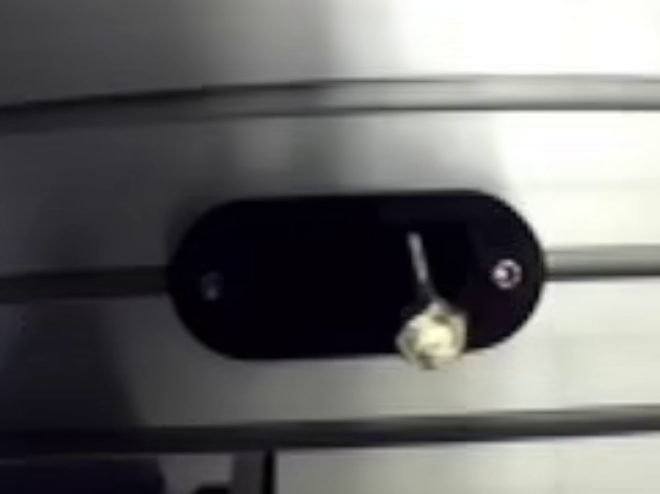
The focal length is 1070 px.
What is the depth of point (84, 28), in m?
0.28
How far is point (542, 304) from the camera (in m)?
0.30
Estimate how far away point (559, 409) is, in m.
0.32
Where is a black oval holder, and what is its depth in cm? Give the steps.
Position in the image: (291, 280)
Edge pixels: (170, 283), (545, 267)
Apparent span = √((545 - 170)² + (283 - 267)²) = 375 px
Real span ≈ 10.5 cm
Distance from the camera = focal length · real span / apparent span = 1070 · 10.5 / 375 = 30.0 cm
